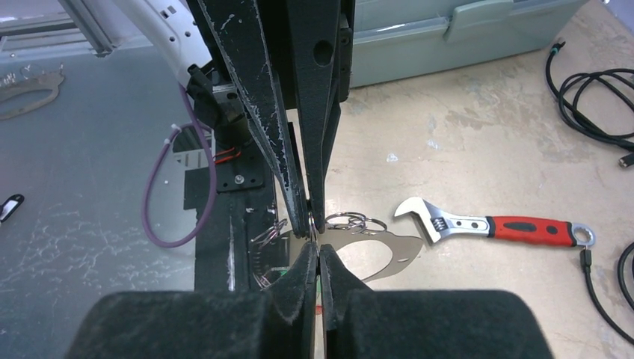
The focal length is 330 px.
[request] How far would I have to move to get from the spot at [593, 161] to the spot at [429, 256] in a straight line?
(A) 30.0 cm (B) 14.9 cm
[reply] A
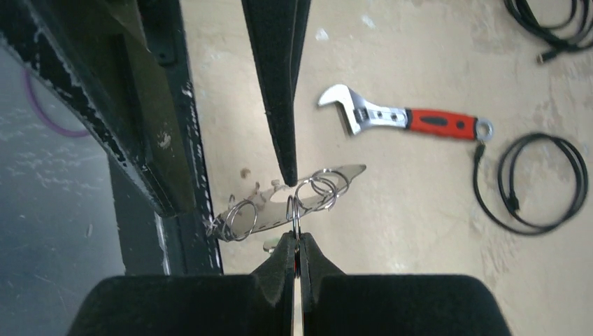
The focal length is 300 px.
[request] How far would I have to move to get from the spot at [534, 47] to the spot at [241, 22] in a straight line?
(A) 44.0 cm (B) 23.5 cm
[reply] A
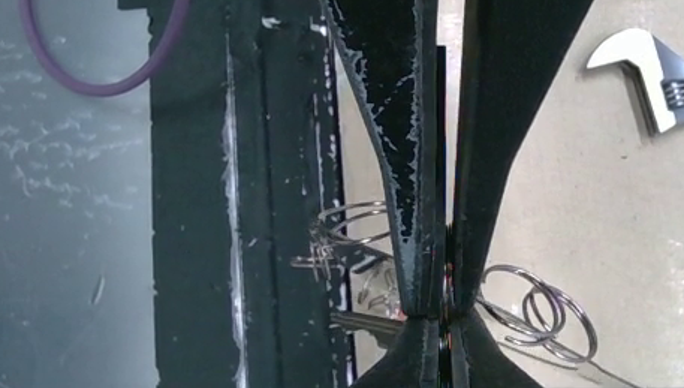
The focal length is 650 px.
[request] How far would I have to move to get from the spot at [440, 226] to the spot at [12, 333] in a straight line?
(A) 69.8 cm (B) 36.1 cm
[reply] B
